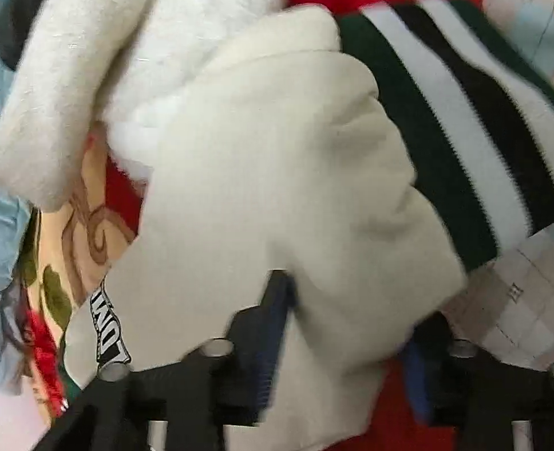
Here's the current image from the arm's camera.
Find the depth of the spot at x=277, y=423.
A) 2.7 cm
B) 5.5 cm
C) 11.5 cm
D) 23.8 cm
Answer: C
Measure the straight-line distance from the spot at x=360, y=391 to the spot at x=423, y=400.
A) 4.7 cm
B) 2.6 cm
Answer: A
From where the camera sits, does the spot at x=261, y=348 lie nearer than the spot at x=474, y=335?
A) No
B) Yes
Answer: B
